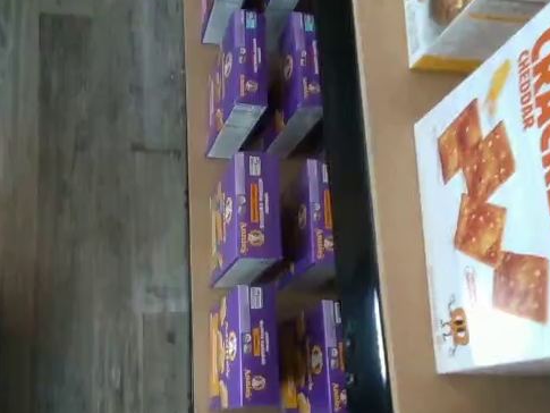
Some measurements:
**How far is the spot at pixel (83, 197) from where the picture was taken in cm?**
It's about 105.5 centimeters away.

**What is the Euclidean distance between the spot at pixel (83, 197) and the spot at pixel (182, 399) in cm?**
They're about 34.1 centimeters apart.

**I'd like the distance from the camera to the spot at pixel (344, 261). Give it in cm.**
The spot at pixel (344, 261) sits about 41.3 centimeters away.

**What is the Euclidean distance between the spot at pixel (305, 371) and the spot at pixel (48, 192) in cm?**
It's about 48.3 centimeters.

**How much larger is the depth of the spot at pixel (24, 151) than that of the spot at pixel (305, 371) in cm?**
It's 18.5 centimeters farther away.

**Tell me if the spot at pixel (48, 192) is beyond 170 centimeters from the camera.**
No.

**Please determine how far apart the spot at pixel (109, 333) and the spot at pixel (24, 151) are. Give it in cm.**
31.0 centimeters

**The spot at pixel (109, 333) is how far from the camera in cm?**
It's roughly 100.7 centimeters from the lens.

